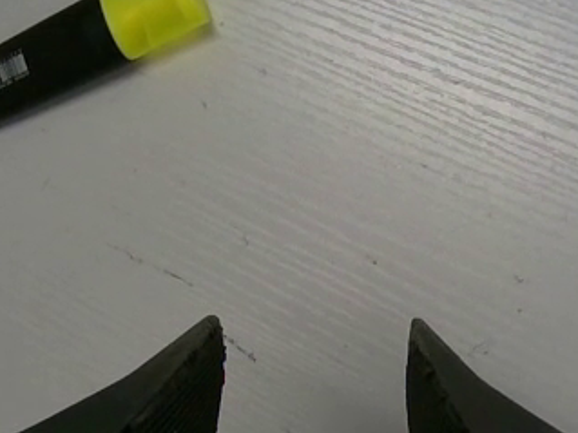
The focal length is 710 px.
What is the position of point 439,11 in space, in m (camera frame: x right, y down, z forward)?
(0.052, -0.070, 0.243)

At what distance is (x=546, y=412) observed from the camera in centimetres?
23.0

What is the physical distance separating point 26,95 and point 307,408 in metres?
0.153

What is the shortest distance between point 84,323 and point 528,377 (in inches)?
6.45

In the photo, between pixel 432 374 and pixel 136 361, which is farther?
pixel 136 361

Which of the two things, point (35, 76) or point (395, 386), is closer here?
point (395, 386)

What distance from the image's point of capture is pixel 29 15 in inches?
11.04

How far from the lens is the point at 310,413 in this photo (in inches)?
9.88

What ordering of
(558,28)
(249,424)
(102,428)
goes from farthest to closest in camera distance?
(249,424), (558,28), (102,428)

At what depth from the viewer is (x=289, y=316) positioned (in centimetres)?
25.3

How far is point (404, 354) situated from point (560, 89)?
0.340 ft

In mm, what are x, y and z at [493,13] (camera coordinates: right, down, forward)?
(69, -68, 238)

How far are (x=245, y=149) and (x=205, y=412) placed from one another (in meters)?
0.143

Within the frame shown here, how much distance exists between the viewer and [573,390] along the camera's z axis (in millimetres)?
229

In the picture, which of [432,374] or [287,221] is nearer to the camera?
[432,374]

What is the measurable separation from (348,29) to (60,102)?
112 millimetres

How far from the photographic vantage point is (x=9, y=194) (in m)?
0.281

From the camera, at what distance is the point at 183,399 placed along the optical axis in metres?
0.112

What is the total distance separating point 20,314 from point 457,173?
0.174 m

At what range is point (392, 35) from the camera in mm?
247

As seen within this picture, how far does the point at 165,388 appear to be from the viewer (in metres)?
0.104

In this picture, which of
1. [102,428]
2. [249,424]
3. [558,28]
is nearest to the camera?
[102,428]

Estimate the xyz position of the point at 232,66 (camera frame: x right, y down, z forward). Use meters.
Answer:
(-0.020, -0.054, 0.260)
